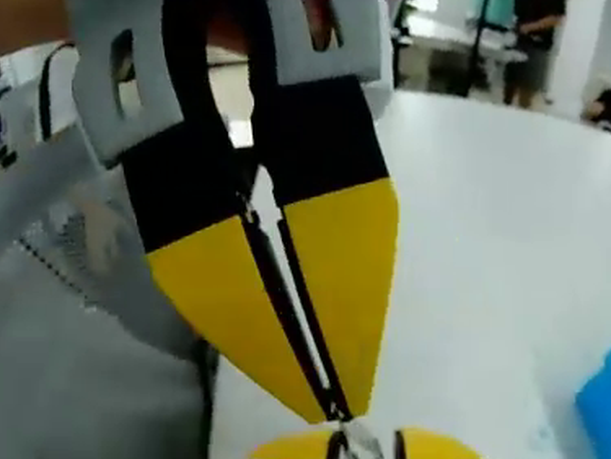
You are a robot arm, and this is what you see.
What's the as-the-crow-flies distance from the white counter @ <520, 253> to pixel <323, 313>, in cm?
Estimated: 28.8 cm.

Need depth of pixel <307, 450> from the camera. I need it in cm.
Estimated at 8.2 cm.

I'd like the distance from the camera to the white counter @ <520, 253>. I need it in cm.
Depth: 27.5 cm.

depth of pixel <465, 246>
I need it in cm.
Estimated at 28.4 cm.

